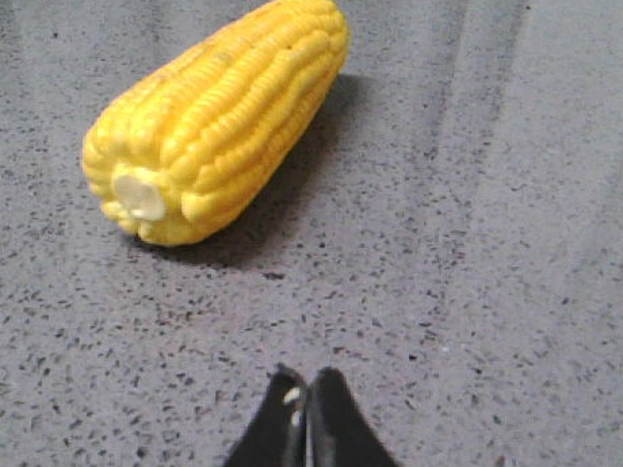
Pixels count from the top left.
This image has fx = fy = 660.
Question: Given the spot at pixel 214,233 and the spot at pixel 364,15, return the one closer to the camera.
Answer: the spot at pixel 214,233

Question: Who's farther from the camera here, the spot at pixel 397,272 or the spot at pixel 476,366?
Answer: the spot at pixel 397,272

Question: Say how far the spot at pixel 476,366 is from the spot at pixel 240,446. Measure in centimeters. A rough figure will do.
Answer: 11 cm

